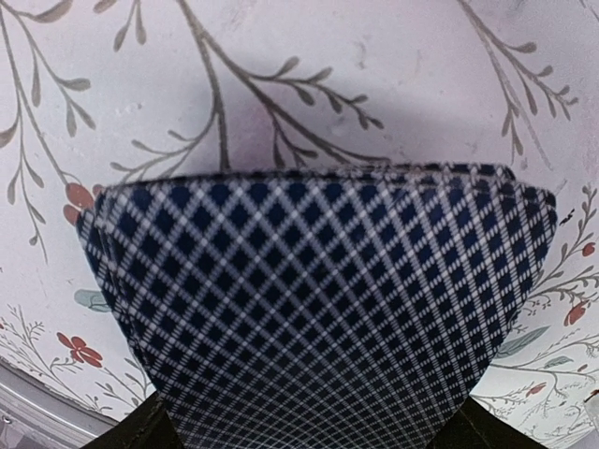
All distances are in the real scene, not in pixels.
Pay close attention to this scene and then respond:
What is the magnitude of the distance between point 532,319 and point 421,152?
0.243ft

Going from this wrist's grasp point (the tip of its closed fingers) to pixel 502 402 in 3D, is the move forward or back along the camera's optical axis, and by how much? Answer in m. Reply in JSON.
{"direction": "forward", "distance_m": 0.019}

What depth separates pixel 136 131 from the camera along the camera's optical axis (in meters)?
0.053

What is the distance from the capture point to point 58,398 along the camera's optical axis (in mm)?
134

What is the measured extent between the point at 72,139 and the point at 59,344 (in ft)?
0.270

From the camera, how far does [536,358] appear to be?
9.5cm

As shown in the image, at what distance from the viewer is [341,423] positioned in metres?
0.060

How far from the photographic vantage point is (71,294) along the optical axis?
0.245 feet

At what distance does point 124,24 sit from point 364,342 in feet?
0.227

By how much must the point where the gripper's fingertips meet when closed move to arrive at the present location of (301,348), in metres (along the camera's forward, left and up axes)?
(-0.044, 0.001, 0.032)

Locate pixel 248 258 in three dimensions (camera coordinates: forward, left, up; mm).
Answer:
(42, 7, -5)

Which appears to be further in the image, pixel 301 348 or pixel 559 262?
pixel 559 262

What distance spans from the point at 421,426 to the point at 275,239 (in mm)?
62

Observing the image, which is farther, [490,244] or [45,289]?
[45,289]

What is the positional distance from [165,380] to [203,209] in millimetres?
35

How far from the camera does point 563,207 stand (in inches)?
2.43

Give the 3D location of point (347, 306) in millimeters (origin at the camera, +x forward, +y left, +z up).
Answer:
(46, -7, -12)

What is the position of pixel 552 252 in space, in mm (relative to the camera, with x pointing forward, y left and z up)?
(69, -69, -8)

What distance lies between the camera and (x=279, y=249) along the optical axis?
41mm

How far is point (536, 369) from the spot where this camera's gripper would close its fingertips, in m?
0.099

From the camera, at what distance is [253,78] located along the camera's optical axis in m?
0.050

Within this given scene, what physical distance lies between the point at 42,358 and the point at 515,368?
0.193 meters

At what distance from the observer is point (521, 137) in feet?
0.177

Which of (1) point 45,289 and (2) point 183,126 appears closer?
(2) point 183,126

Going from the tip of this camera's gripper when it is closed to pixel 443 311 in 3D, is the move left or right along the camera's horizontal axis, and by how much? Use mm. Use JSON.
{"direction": "right", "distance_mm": 22}
